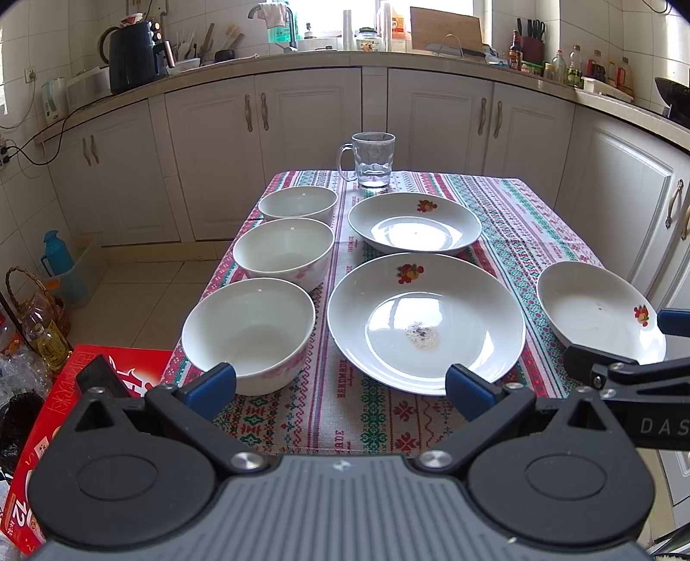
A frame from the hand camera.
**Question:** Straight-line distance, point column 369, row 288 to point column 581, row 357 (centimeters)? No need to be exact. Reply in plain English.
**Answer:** The estimated distance from point column 581, row 357 to point column 369, row 288 is 22 centimeters.

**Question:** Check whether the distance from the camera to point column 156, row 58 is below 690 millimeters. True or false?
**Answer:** false

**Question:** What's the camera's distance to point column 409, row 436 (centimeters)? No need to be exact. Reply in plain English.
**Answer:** In this image, the depth of point column 409, row 436 is roughly 21 centimeters.

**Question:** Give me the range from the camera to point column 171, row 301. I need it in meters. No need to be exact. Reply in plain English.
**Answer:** The distance from the camera to point column 171, row 301 is 1.18 meters.

